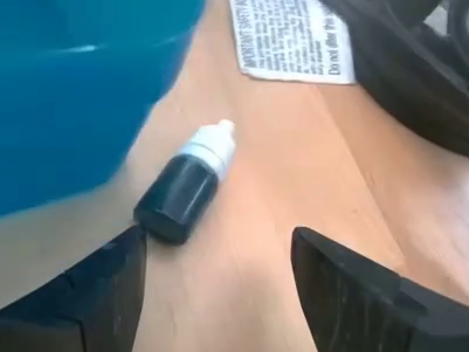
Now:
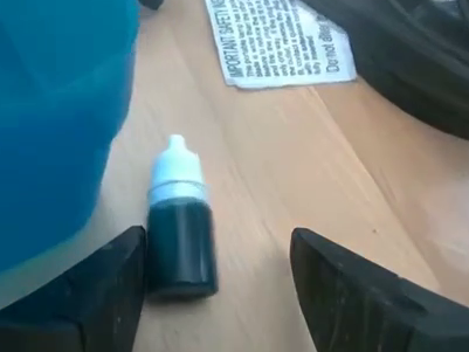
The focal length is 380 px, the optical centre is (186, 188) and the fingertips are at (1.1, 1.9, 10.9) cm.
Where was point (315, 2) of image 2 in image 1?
[326, 12]
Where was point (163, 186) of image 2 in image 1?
[186, 146]
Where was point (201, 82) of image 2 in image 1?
[219, 67]
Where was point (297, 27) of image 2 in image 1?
[307, 32]
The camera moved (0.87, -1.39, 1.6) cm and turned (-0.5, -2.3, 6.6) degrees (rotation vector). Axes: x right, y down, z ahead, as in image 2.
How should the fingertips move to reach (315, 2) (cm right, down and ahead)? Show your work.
Match in image 1: (326, 12)
Lens distortion: small
Without the rotation = (326, 12) rotated by (0.5, 2.3, -6.6) degrees = (322, -11)
Disparity in y = -11 - 2 = -13 px
Pixels from centre = -11 - 188 = -199 px
Depth = (focal length × move down - pixels from centre × move ahead) / disparity = (380 × (-1.39) - (-199) × 1.6) / (-13) = (-528.2 - (-318.4)) / (-13) = -209.8 / (-13) = 16.1 cm
Right of the camera = (x - centre x) × depth / focal length = (315 - 186) × 16.1 / 380 = 5.5 cm
Down from the camera = (y - centre y) × depth / focal length = (2 - 188) × 16.1 / 380 = -7.9 cm
From the fingertips = (right, down, depth) - fingertips = (5.5, -7.9, 16.1) - (1.1, 1.9, 10.9) = (4.4, -9.8, 5.2) cm
Between the fingers? no
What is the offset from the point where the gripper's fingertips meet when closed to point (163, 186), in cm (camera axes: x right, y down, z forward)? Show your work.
Match in image 1: (186, 146)
Lens distortion: small
Without the rotation = (186, 146) rotated by (0.5, 2.3, -6.6) degrees = (196, 142)
Disparity in y = 142 - 186 = -44 px
Pixels from centre = 142 - 188 = -46 px
Depth = (focal length × move down - pixels from centre × move ahead) / disparity = (380 × (-1.39) - (-46) × 1.6) / (-44) = (-528.2 - (-73.6)) / (-44) = -454.6 / (-44) = 10.3 cm
Right of the camera = (x - centre x) × depth / focal length = (163 - 186) × 10.3 / 380 = -0.6 cm
Down from the camera = (y - centre y) × depth / focal length = (186 - 188) × 10.3 / 380 = -0.1 cm
From the fingertips = (right, down, depth) - fingertips = (-0.6, -0.1, 10.3) - (1.1, 1.9, 10.9) = (-1.7, -2.0, -0.6) cm
Between the fingers? no
